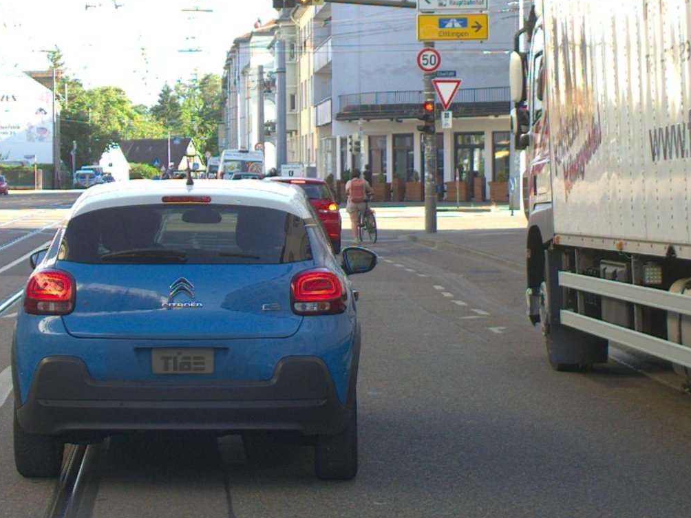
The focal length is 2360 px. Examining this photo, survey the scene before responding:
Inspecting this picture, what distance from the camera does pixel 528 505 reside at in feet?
37.0

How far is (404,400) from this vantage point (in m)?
16.1

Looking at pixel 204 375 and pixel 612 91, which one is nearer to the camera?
pixel 204 375

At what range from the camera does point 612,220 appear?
15.5m

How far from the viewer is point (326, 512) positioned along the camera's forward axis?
10844mm

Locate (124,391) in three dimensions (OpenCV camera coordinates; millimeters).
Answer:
(-1014, 603, 10783)

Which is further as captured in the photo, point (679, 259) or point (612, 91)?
point (612, 91)

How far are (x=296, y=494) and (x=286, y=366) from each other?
884 millimetres

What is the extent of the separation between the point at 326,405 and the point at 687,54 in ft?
10.8

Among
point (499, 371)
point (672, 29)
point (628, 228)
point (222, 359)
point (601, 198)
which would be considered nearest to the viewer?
point (222, 359)

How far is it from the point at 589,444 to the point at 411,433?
108 cm

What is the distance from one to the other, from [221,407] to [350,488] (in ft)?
2.75

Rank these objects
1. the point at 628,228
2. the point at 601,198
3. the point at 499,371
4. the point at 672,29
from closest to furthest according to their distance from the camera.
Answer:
the point at 672,29 → the point at 628,228 → the point at 601,198 → the point at 499,371

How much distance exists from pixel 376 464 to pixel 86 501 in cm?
193

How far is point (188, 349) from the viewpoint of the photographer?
1083cm

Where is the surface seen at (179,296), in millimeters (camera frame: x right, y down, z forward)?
(-766, 173, 10841)

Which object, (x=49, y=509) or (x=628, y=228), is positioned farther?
(x=628, y=228)

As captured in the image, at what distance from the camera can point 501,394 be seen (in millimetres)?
16837

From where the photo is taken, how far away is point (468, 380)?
17884mm

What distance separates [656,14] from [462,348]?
7597 millimetres

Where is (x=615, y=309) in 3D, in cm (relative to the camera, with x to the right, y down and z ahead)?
(192, 35, 1693)

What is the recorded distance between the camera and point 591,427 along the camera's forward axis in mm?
14822

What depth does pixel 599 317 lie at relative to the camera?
16.7m
